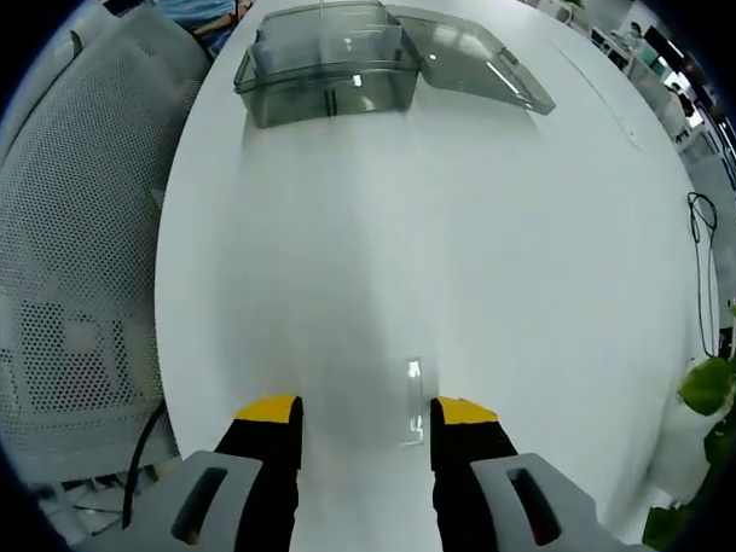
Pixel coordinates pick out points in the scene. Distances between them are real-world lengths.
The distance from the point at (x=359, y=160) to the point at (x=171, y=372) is 17.6 centimeters.
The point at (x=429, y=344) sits 12.3 centimeters from the camera.
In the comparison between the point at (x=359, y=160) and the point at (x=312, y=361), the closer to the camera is the point at (x=312, y=361).
